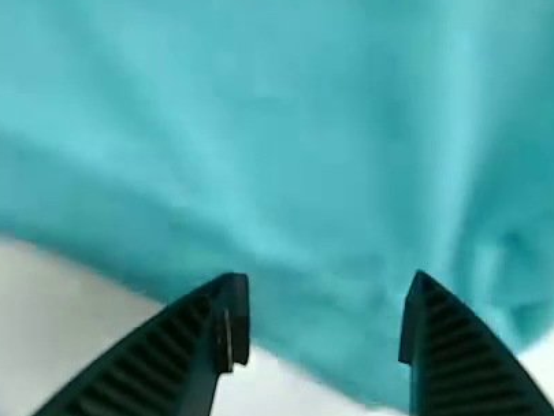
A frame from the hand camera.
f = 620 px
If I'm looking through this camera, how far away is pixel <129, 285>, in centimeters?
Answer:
Around 13.8 centimeters.
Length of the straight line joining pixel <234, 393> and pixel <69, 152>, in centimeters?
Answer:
Somewhere around 7.4 centimeters.
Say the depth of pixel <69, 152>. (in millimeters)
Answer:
It's 124 millimeters away.
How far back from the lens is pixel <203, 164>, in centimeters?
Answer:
13.1 centimeters from the camera.
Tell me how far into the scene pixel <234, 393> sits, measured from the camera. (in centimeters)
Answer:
15.7 centimeters.
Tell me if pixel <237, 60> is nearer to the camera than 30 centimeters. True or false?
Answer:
True.
